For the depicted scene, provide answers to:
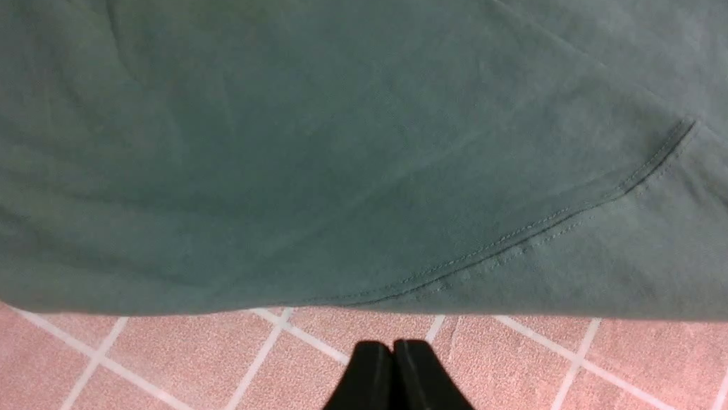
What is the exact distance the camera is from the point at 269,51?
0.807ft

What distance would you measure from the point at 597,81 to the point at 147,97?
0.170m

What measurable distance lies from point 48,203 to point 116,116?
0.128ft

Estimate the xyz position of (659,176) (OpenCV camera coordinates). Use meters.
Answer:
(0.109, -0.011, 0.235)

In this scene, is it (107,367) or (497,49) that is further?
(497,49)

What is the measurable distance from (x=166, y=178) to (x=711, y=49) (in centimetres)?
21.3

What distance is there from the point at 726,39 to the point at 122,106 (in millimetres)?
233

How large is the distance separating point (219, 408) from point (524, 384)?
0.102m

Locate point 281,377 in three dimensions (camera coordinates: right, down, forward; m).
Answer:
(-0.028, 0.058, 0.214)

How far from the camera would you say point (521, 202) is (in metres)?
0.232

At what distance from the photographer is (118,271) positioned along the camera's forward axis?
22.1cm

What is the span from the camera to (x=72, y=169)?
230 millimetres

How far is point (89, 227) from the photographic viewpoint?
0.224 metres

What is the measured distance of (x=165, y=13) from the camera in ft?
0.816

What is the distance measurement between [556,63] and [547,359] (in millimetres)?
112

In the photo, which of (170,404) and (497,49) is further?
(497,49)

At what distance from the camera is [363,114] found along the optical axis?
9.45 inches

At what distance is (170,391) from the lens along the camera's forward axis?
0.212 metres

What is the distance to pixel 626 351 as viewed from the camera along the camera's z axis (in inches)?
8.60

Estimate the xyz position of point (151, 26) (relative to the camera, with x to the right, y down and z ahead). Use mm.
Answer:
(-81, -68, 247)
